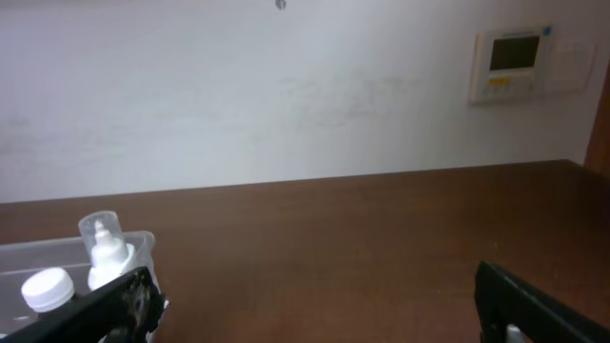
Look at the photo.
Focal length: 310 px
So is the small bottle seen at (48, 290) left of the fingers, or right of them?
Left.
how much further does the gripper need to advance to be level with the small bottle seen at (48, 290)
112 millimeters.
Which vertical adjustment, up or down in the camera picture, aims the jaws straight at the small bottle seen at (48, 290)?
Down.
